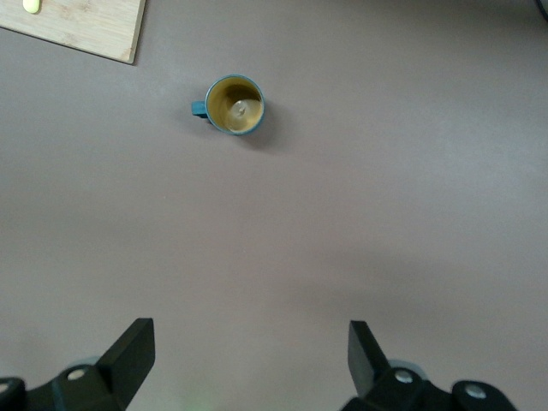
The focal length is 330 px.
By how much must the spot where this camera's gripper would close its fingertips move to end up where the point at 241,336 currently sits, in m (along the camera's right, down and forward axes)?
(-0.054, 0.184, 0.459)

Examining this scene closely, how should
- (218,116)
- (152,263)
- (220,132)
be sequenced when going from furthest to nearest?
1. (152,263)
2. (220,132)
3. (218,116)

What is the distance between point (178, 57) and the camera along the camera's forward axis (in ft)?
1.78

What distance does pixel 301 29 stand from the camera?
1.749 ft

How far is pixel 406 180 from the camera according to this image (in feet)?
1.88

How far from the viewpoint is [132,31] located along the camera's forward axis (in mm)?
526

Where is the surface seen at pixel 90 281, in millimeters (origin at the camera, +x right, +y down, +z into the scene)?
(-344, 138, 608)

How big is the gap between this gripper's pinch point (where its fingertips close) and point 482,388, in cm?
9.9

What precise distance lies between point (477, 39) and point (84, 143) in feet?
2.23

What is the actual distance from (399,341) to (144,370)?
1.932ft

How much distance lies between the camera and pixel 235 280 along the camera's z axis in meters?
0.60

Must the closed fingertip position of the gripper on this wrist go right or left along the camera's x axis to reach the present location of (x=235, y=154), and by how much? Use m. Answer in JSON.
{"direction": "left", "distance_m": 0.060}

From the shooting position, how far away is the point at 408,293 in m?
0.60

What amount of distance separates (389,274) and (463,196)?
0.618ft

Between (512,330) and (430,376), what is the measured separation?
0.17 metres

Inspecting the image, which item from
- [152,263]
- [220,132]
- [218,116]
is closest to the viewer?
[218,116]

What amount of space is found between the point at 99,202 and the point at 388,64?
1.796 feet

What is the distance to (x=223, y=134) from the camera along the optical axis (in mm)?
562

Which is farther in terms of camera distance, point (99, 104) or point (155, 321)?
point (155, 321)

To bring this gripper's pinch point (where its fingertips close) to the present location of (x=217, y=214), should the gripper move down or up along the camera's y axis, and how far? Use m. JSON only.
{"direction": "up", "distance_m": 0.046}

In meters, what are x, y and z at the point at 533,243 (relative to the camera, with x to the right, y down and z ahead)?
(0.460, 0.066, 0.587)

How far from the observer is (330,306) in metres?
0.61

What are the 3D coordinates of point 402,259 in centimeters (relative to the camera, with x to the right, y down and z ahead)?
(22.8, 9.5, 59.5)

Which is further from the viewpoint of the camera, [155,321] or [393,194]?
[155,321]

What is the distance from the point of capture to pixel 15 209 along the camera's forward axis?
586 millimetres

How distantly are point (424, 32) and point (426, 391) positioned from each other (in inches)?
22.97
